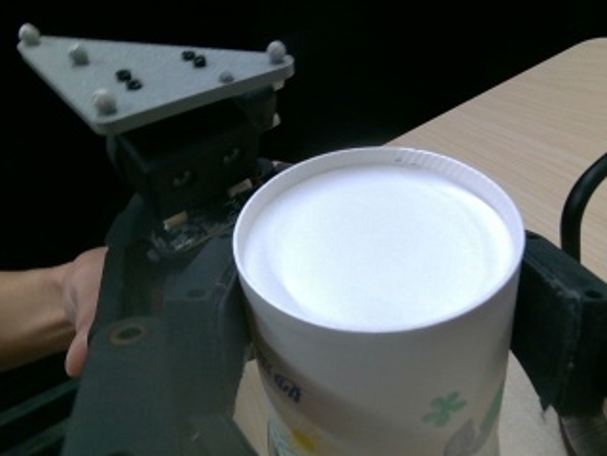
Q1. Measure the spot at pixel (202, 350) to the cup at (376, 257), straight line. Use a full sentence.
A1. In the real scene, the spot at pixel (202, 350) and the cup at (376, 257) are separated by 3.2 cm, point to point.

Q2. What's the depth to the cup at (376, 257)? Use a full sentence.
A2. By my estimate, the cup at (376, 257) is 7.1 cm from the camera.

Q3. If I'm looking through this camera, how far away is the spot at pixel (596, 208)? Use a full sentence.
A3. The spot at pixel (596, 208) is at a depth of 28.4 cm.

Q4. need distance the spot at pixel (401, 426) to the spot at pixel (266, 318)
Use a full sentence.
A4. distance from the spot at pixel (401, 426) to the spot at pixel (266, 318) is roughly 3.0 cm

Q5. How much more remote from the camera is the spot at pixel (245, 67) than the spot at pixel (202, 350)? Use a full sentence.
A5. The difference in camera distance, the spot at pixel (245, 67) minus the spot at pixel (202, 350), is 6.3 cm.

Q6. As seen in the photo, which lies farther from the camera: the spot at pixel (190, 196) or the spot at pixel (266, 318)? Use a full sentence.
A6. Of the pair the spot at pixel (190, 196) and the spot at pixel (266, 318), the one farther out is the spot at pixel (190, 196).

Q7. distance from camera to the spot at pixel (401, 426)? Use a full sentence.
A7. The depth at the spot at pixel (401, 426) is 6.8 cm.

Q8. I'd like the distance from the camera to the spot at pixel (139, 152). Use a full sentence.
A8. The spot at pixel (139, 152) sits 12.9 cm from the camera.

